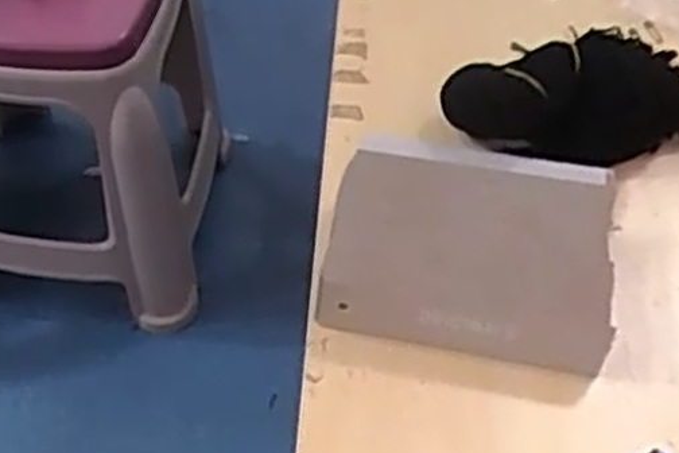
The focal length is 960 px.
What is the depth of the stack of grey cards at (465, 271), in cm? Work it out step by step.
Endpoints: (331, 225), (612, 278)
Physical size ≈ 13.7 cm
Size in pixels = √((612 − 331)² + (278 − 225)²) = 286 px
Distance from the camera = focal length × physical size / size in pixels = 960 × 13.7 / 286 = 46.0 cm
